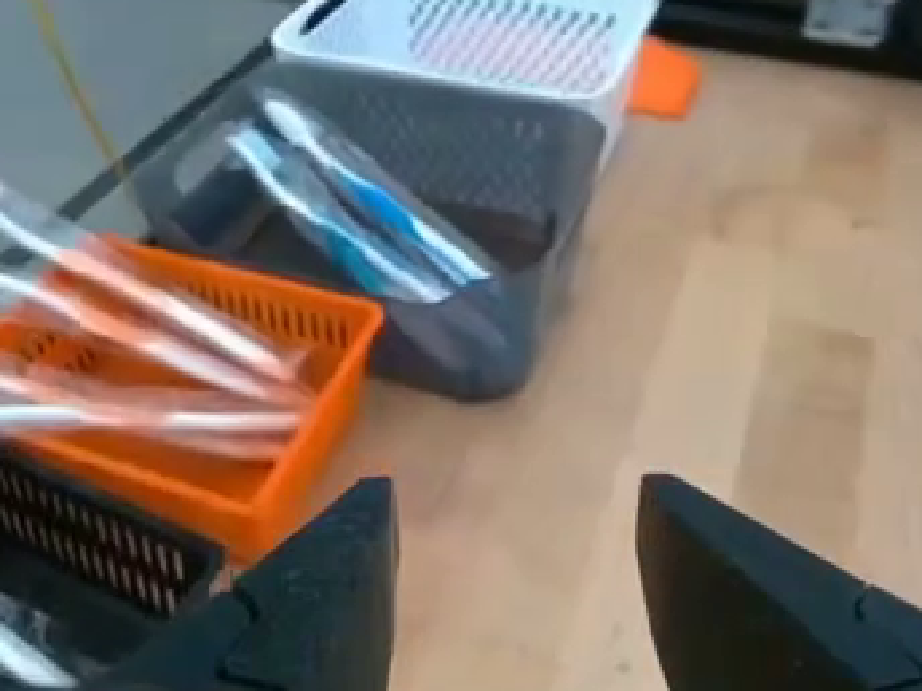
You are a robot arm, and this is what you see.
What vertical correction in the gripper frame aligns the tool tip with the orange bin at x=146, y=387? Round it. Move the gripper 8 cm down.
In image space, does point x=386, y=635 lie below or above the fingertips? Point x=386, y=635 appears below the fingertips in the picture.
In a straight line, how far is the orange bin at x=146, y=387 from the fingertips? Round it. About 28 cm from the orange bin at x=146, y=387.
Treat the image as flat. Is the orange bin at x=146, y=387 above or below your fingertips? The orange bin at x=146, y=387 appears above the fingertips in the image.
